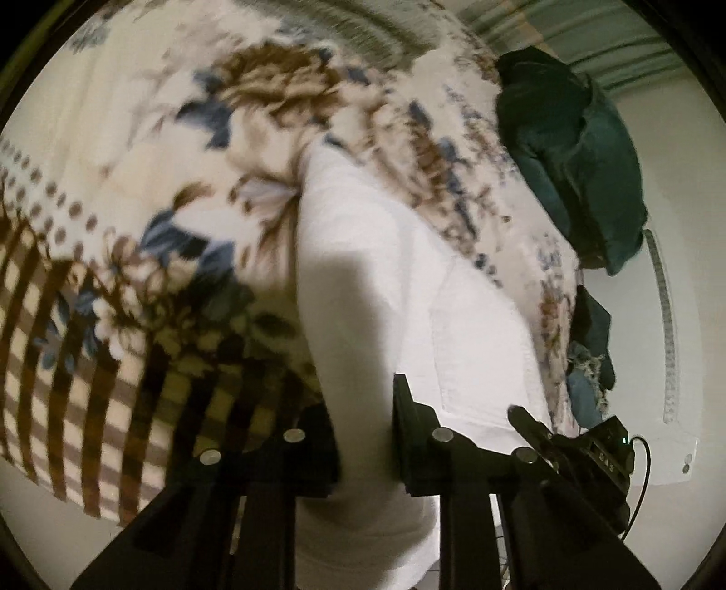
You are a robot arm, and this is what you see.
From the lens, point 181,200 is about 14.1 cm away.
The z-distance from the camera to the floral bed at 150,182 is 12.7 cm.
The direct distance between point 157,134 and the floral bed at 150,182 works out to 4.4 cm.
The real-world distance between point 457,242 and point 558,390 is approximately 41.8 cm.
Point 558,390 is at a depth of 46.2 cm.
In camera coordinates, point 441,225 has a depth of 29.1 cm.
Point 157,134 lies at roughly 12.8 cm from the camera.
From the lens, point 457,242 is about 30.3 cm away.
